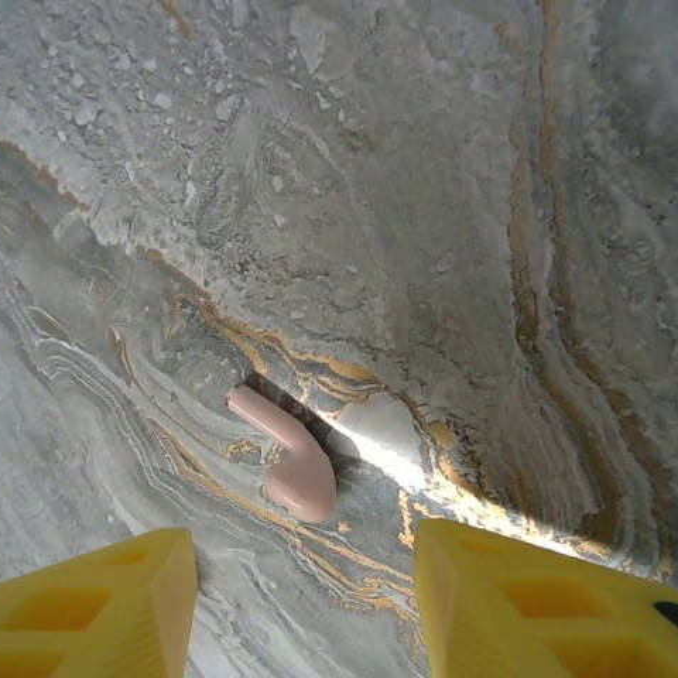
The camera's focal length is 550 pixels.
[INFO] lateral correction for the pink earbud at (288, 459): left: 0.3 cm
